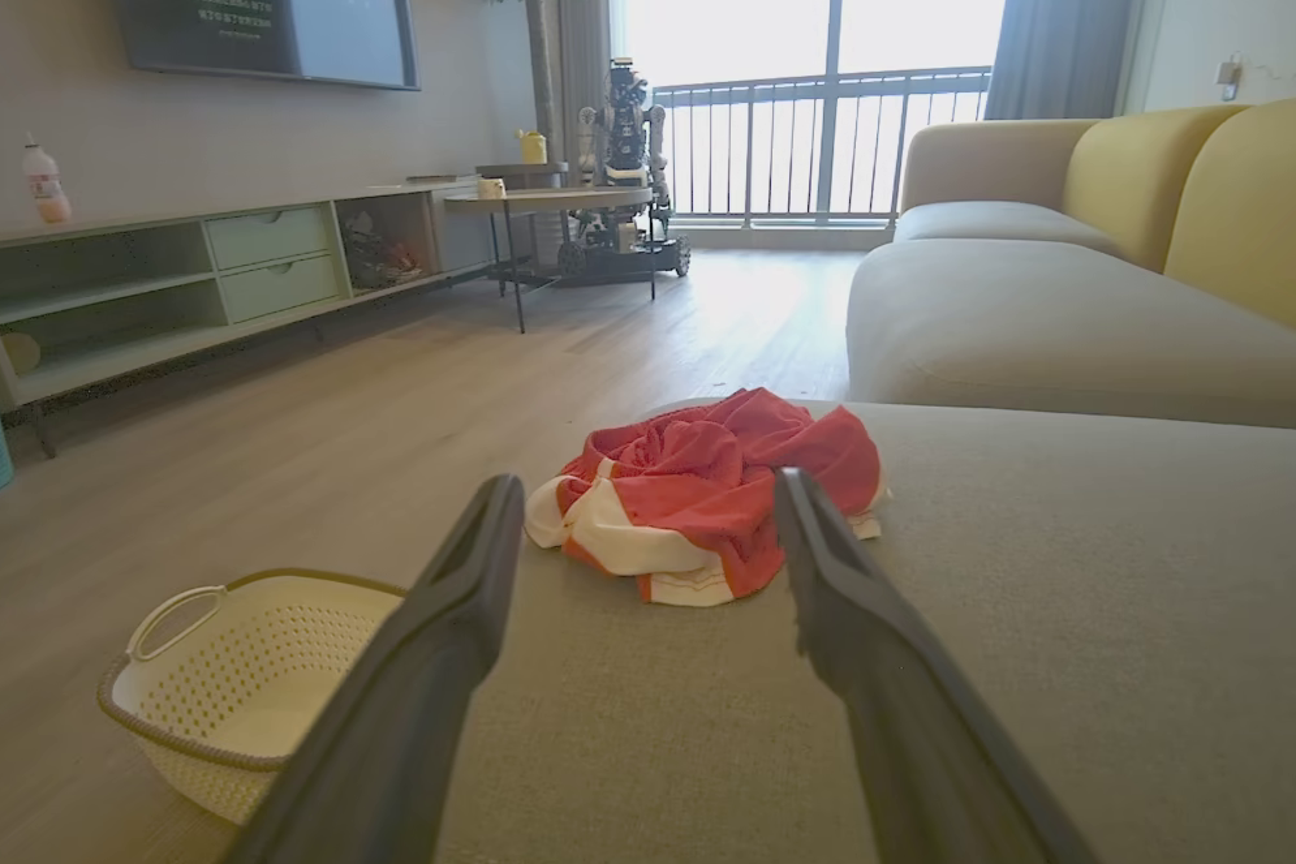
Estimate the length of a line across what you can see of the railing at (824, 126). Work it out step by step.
Actual size ~ 84.0 cm
Edge pixels: (822, 75), (830, 220)
Apparent size = sqrt((830 - 822)**2 + (220 - 75)**2) = 145 px
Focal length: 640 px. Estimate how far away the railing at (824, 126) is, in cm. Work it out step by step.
Depth = focal length * actual size / apparent size = 640 * 84.0 / 145 = 370.8 cm
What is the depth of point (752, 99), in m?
3.955
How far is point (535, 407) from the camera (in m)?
1.689
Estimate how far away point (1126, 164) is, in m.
1.817
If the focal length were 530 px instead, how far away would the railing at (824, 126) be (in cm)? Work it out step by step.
Depth = focal length * actual size / apparent size = 530 * 84.0 / 145 = 307.0 cm
